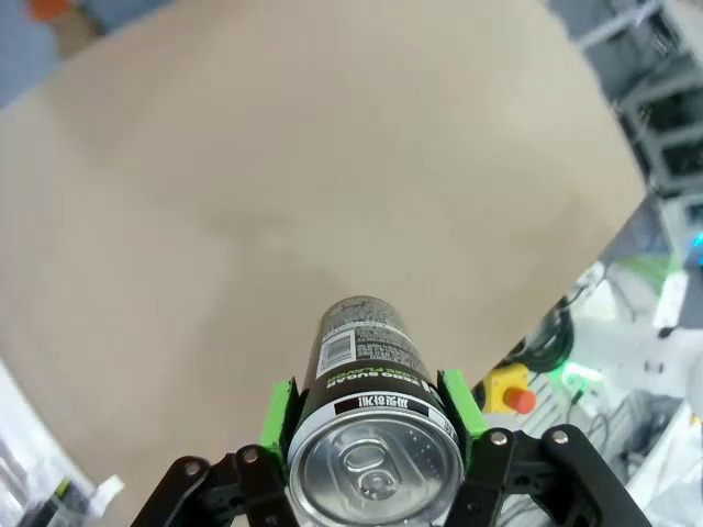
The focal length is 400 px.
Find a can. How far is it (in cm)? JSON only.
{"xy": [375, 458], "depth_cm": 10.5}
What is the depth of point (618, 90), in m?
1.81
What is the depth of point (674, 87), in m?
1.41
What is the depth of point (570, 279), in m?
0.51
